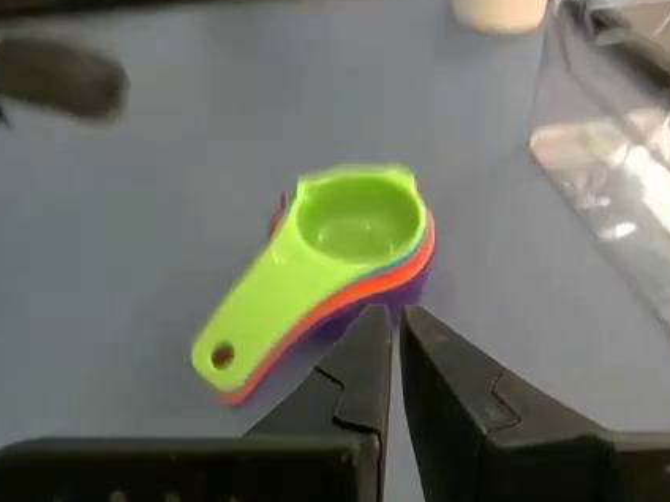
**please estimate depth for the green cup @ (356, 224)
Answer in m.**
0.27m

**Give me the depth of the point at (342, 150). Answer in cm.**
39cm

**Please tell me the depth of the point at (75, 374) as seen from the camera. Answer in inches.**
11in

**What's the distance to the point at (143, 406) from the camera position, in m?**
0.26m

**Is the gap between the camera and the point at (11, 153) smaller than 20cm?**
no

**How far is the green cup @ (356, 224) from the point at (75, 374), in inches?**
7in

